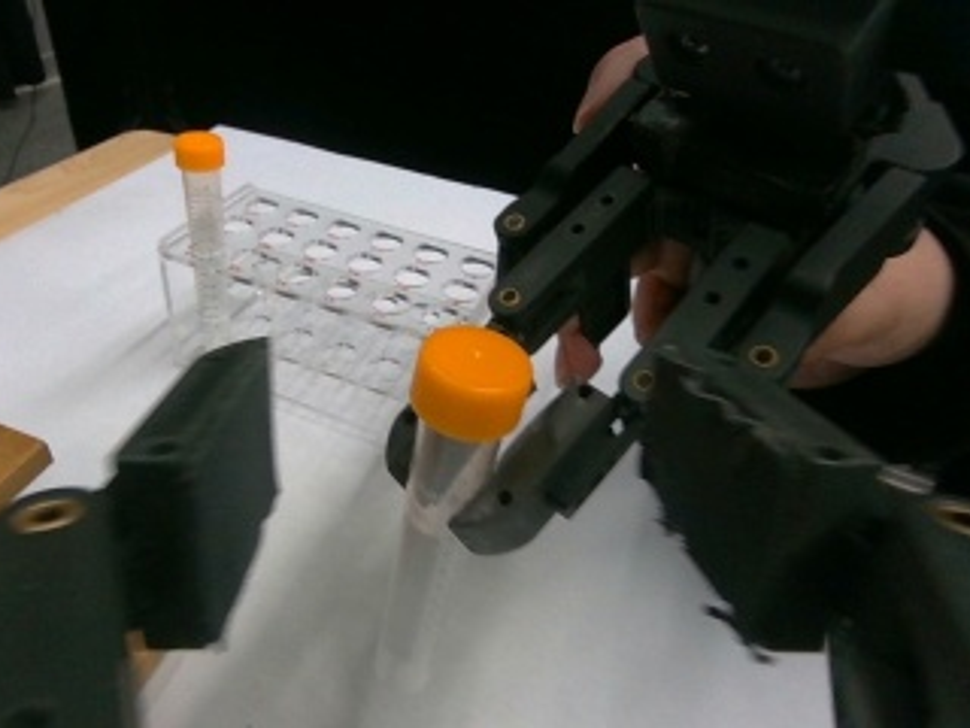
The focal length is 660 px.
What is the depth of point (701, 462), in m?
0.09
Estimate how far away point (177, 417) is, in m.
0.08
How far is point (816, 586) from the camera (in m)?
0.07
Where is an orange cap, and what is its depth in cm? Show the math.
Location: (474, 374)
Edge pixels: (415, 365), (522, 400)
Size in pixels = sqrt((522 - 415)^2 + (400 - 365)^2) = 113 px
Real size: about 1.9 cm
Depth = focal length * real size / size in pixels = 660 * 1.9 / 113 = 11.1 cm
